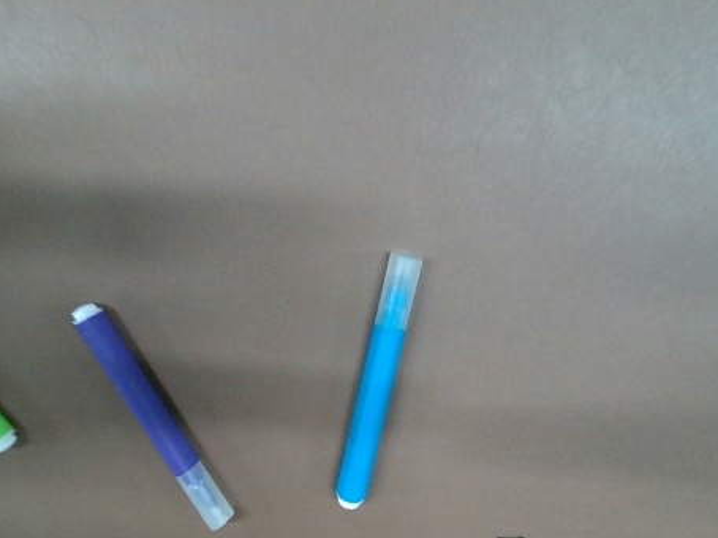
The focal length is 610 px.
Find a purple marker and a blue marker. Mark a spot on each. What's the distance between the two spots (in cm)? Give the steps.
Purple marker: at (152, 415), depth ≈ 30.6 cm
Blue marker: at (378, 385), depth ≈ 29.5 cm
Difference in the image plane ≈ 11.4 cm
Depth difference = 30.6 − 29.5 = 1.1 cm
Straight-line distance = √(difference in the image plane² + depth difference²) = √(11.4² + 1.1²) = 11.5 cm
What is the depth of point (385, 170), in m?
0.279
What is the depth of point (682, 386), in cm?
29.5
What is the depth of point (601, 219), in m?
0.278
